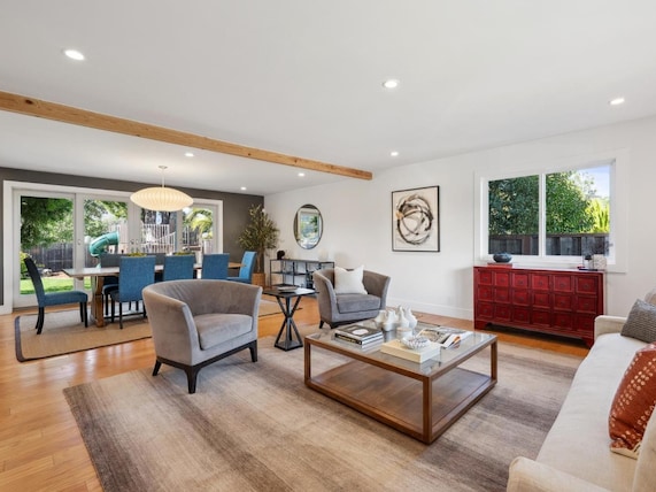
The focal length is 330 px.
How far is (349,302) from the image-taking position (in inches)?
151

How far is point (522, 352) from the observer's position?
3287 millimetres

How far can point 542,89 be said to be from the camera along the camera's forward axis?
2620mm

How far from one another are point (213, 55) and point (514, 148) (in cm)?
371

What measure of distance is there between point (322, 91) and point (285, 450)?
2.57m

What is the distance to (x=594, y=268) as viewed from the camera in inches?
137

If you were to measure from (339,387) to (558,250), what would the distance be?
3.32 m

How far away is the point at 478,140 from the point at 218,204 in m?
5.79

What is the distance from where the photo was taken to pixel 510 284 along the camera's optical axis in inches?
155

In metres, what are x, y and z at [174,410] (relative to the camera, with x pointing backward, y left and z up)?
(-2.29, 1.05, -1.13)

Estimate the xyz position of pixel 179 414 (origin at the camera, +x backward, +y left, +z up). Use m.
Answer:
(-2.24, 0.99, -1.13)

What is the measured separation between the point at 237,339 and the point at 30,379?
1.72 m

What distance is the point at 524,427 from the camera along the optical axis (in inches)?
77.5

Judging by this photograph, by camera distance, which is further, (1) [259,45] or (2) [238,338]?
(2) [238,338]

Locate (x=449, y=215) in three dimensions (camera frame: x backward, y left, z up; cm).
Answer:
(-477, -180, 45)

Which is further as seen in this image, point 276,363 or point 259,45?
point 276,363

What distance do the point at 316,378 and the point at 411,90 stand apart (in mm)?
2473

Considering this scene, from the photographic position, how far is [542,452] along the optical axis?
1139 millimetres

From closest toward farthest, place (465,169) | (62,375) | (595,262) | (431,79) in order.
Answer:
1. (431,79)
2. (62,375)
3. (595,262)
4. (465,169)

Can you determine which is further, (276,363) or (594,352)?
(276,363)

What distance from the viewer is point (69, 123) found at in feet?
10.3

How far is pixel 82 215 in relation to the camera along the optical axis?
6.10 metres

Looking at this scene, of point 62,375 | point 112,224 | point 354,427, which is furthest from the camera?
point 112,224
